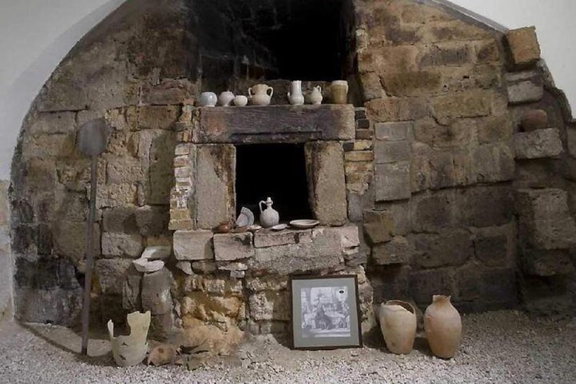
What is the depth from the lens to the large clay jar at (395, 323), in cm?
212.9
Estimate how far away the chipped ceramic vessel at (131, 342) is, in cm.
208.8
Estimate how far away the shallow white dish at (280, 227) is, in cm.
236.7
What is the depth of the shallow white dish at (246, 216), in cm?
253.1
